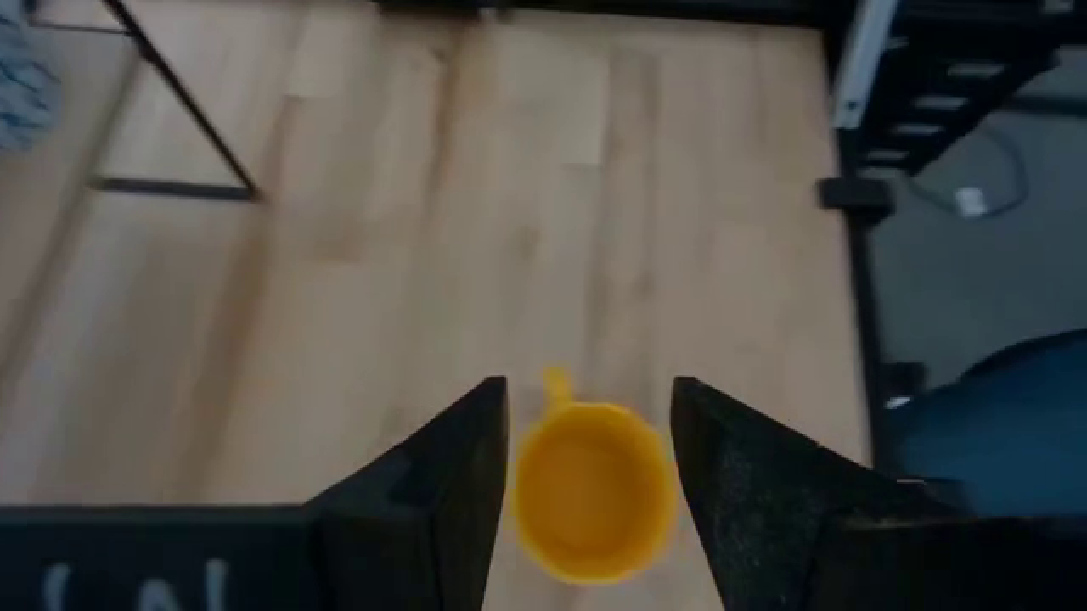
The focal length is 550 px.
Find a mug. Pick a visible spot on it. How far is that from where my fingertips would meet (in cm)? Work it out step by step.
Where the fingertips would meet: pixel (599, 407), depth ≈ 11.0 cm
Mug: pixel (586, 489), depth ≈ 32.7 cm
Ahead = object depth − fingertip depth = 32.7 − 11.0 = 21.7 cm
Right of the fingertips ≈ 1.3 cm
Down from the fingertips ≈ 8.7 cm
Straight-line distance = √(ahead² + right² + down²) = √(21.7² + 1.3² + 8.7²) = 23.4 cm
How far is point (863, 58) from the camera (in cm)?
45.9
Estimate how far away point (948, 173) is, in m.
1.470
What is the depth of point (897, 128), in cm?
61.4
